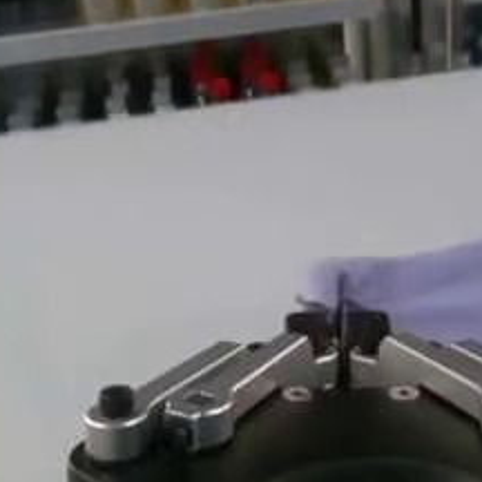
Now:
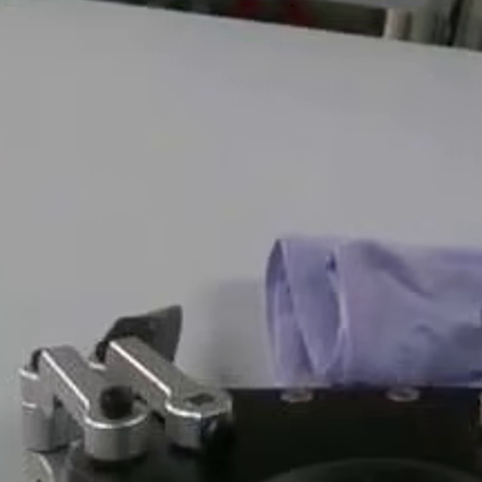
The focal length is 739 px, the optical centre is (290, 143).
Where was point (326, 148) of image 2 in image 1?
[360, 240]
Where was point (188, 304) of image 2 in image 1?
out of view
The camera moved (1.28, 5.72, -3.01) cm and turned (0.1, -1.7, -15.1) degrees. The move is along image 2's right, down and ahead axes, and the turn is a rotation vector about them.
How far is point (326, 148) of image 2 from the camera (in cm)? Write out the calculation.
Same point in image 1: (360, 240)
Lens distortion: small
With the camera's turn undone = (360, 240) rotated by (-0.1, 1.7, 15.1) degrees = (354, 259)
Shift in y = 259 - 148 = 111 px
Pixels from centre = 259 - 143 = 116 px
Depth = (focal length · move down - pixels from centre · move ahead) / shift = (739 · 5.72 - 116 · (-3.01)) / 111 = (4227.08 - (-349.16)) / 111 = 4576.24 / 111 = 41.2 cm
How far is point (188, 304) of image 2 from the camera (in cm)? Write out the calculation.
Same point in image 1: out of view, so can't triangulate
Depth ≈ 27.8 cm
